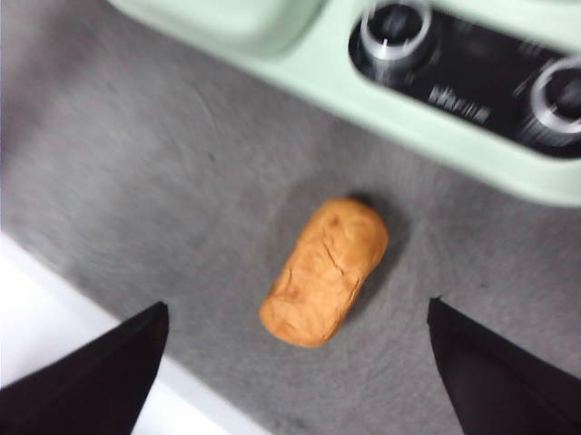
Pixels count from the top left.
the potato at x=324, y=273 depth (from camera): 8.8 in.
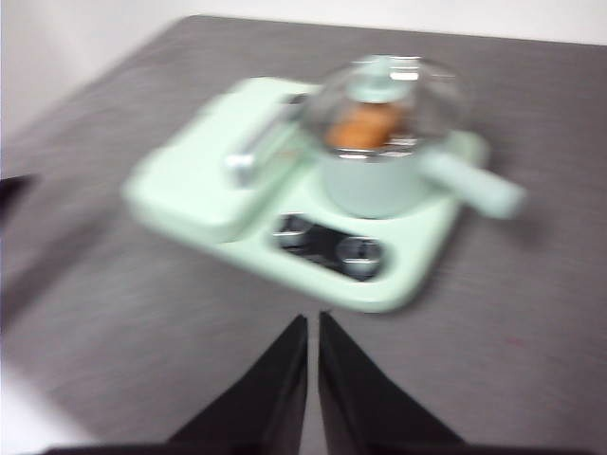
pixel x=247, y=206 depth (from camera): 17.9 in.
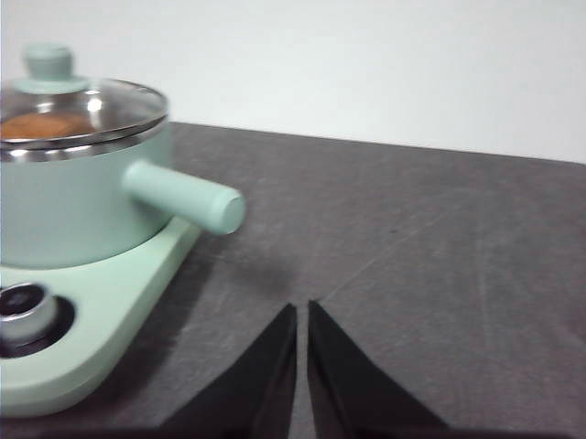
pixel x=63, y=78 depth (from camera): 11.4 in.
